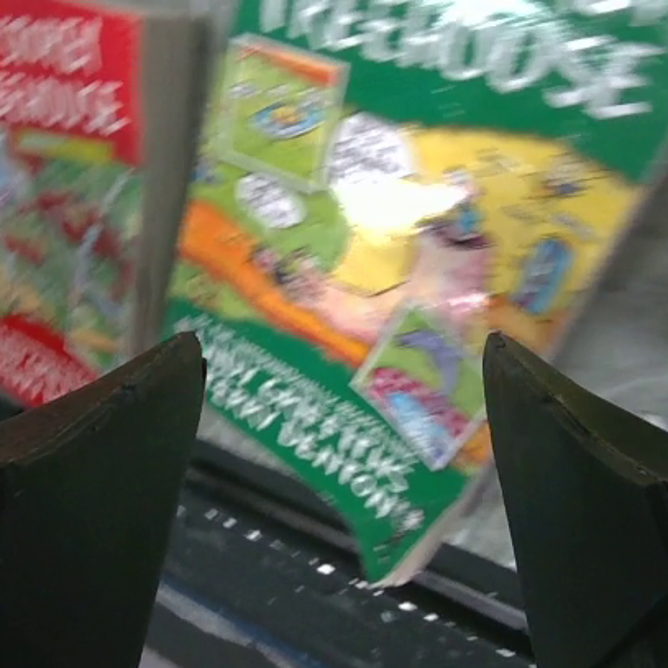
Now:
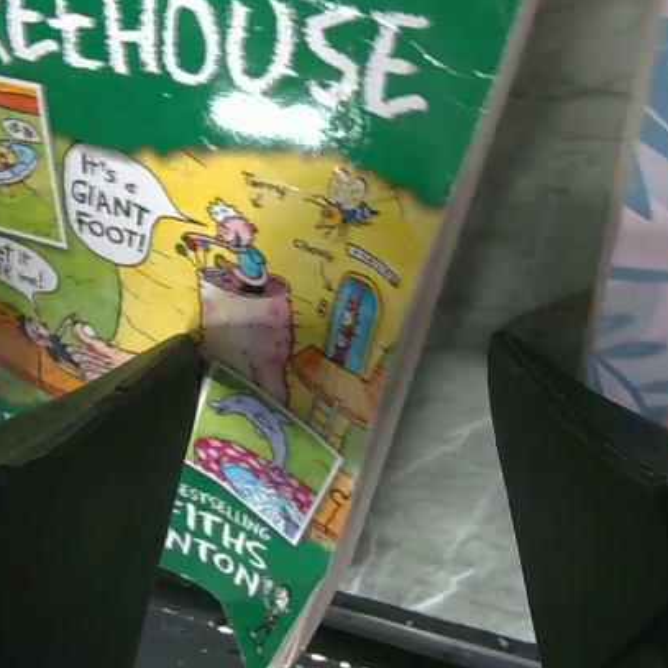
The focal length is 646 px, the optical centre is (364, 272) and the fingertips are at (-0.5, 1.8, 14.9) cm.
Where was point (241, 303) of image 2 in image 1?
[447, 253]
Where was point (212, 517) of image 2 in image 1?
[362, 442]
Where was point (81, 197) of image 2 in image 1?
[338, 155]
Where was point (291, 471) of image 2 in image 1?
[453, 401]
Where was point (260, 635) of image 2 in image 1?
[384, 548]
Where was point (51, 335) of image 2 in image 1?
[274, 264]
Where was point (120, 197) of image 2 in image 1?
[372, 158]
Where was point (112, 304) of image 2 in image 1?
[338, 242]
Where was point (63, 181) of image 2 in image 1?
[331, 140]
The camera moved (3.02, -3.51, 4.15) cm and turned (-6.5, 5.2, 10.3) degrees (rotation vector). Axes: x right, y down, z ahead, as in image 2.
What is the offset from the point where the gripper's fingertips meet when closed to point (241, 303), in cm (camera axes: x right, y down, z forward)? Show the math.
In image 1: (447, 253)
Lens distortion: small
Without the rotation = (447, 253) rotated by (6.5, -5.2, -10.3) degrees = (377, 170)
Disparity in x = 377 − 241 = 136 px
Pixels from centre = 377 − 364 = 13 px
Depth = (focal length × move right − pixels from centre × move ahead) / disparity = (646 × 3.02 − 13 × 4.15) / 136 = (1950.92 − 53.95) / 136 = 1896.97 / 136 = 13.9 cm
Right of the camera = (x − centre x) × depth / focal length = (241 − 364) × 13.9 / 646 = -2.6 cm
Down from the camera = (y − centre y) × depth / focal length = (303 − 272) × 13.9 / 646 = 0.7 cm
From the fingertips = (right, down, depth) − fingertips = (-2.6, 0.7, 13.9) − (-0.5, 1.8, 14.9) = (-2.1, -1.1, -1.0) cm
If I closed now, would that point be between the fingertips? maybe
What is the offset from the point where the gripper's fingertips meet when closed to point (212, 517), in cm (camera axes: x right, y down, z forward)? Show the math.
In image 1: (362, 442)
Lens distortion: small
Without the rotation = (362, 442) rotated by (6.5, -5.2, -10.3) degrees = (328, 369)
Disparity in y = 369 − 517 = -148 px
Pixels from centre = 369 − 272 = 97 px
Depth = (focal length × move down − pixels from centre × move ahead) / disparity = (646 × (-3.51) − 97 × 4.15) / (-148) = (-2267.46 − 402.55) / (-148) = -2670.01 / (-148) = 18.0 cm
Right of the camera = (x − centre x) × depth / focal length = (212 − 364) × 18.0 / 646 = -4.2 cm
Down from the camera = (y − centre y) × depth / focal length = (517 − 272) × 18.0 / 646 = 6.8 cm
From the fingertips = (right, down, depth) − fingertips = (-4.2, 6.8, 18.0) − (-0.5, 1.8, 14.9) = (-3.7, 5.0, 3.1) cm
If I closed now, would that point be between the fingertips? no
